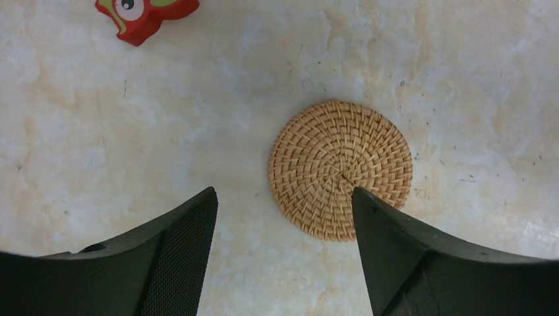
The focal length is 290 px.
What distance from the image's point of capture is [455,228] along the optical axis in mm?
206

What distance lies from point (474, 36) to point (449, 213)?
122mm

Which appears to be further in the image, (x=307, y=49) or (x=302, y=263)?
(x=302, y=263)

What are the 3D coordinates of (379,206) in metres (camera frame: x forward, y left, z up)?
(0.113, -0.038, -0.019)

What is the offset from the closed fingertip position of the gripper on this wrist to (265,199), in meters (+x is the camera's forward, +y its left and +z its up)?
(0.057, 0.013, -0.010)

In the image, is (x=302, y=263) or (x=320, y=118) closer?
(x=320, y=118)

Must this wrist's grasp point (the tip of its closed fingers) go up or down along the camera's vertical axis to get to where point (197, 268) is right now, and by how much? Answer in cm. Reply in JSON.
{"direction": "down", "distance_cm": 2.5}

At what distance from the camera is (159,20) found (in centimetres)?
18.7

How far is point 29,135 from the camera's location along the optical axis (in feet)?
0.673

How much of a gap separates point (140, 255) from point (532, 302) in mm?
79

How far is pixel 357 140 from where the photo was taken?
0.194 m

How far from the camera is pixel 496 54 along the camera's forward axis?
18.8 centimetres

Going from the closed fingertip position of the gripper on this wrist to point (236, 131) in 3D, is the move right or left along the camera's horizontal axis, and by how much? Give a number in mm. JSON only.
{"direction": "left", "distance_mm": 33}

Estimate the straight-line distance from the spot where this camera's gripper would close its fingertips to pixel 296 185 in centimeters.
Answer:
5.1

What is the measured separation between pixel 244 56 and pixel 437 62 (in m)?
0.130

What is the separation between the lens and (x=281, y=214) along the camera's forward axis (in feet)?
0.681

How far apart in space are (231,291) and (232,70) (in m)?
0.164

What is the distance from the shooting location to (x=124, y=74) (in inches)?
7.75

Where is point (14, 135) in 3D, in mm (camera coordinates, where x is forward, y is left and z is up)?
(205, 197, 17)

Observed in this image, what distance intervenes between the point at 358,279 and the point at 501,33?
0.197 metres

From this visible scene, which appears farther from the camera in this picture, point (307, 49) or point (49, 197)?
point (49, 197)

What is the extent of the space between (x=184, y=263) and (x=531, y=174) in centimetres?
23.3

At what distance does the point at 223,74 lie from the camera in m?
0.195

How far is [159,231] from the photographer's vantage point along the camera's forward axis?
8.7 centimetres

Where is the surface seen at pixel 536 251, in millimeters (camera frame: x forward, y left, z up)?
(206, -185, -69)
